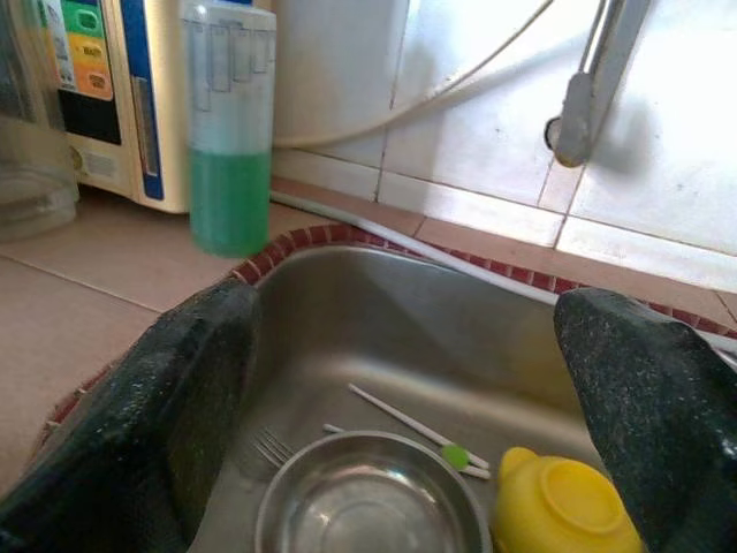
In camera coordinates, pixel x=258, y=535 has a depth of 32 centimeters.
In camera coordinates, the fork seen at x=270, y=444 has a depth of 40 centimeters.
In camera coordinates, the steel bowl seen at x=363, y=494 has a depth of 38 centimeters.
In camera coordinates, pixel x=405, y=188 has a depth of 49 centimeters.
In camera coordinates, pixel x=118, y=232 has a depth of 37 centimeters.
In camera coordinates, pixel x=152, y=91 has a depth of 32 centimeters.
